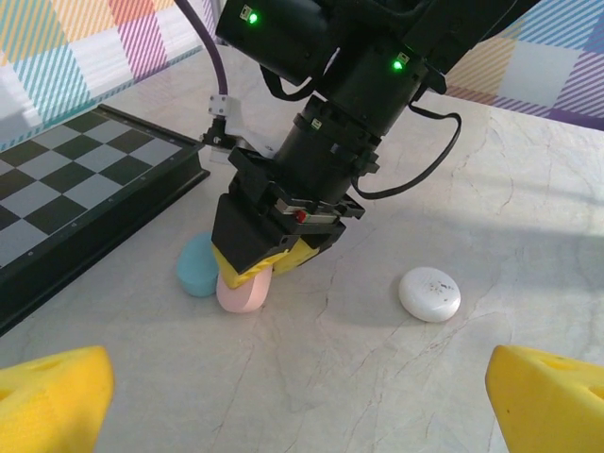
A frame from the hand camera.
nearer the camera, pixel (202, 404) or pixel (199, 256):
pixel (202, 404)
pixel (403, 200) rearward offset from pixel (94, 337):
4.7 inches
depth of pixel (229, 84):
24.3 inches
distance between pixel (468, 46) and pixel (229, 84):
19.7 inches
